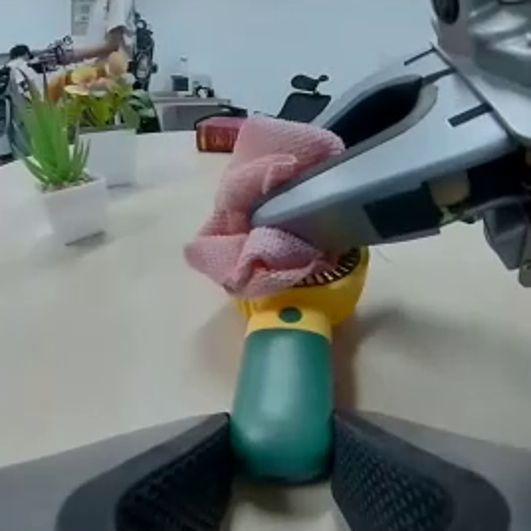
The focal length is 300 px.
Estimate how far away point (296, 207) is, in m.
0.112
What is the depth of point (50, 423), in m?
0.102
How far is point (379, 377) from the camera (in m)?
0.142
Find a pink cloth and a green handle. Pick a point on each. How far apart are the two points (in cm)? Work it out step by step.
Pink cloth: at (248, 260), depth ≈ 11.8 cm
Green handle: at (284, 399), depth ≈ 9.9 cm
Offset across the image ≈ 5.1 cm
Depth offset = 11.8 − 9.9 = 1.9 cm
Distance = √(offset across the image² + depth offset²) = √(5.1² + 1.9²) = 5.4 cm
